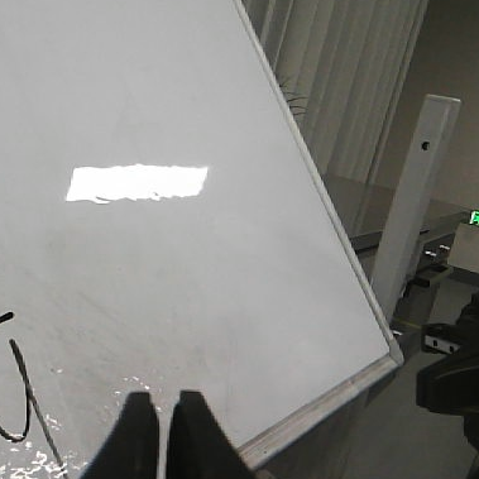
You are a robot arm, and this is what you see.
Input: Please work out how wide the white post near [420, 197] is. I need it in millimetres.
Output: Roughly 41 millimetres
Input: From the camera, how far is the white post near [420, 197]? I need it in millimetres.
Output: Roughly 733 millimetres
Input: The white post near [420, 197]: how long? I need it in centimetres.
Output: Roughly 25.7 centimetres
